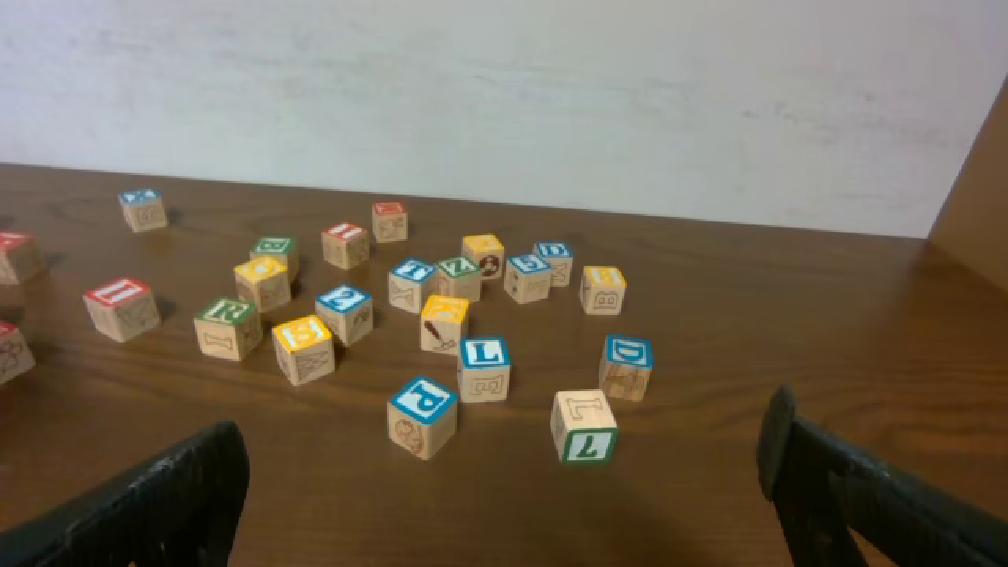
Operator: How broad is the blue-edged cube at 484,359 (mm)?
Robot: 33
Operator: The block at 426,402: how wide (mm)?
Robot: 43
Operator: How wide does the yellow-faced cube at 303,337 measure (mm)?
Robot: 37
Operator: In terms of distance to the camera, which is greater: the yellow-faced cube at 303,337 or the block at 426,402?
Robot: yellow-faced cube
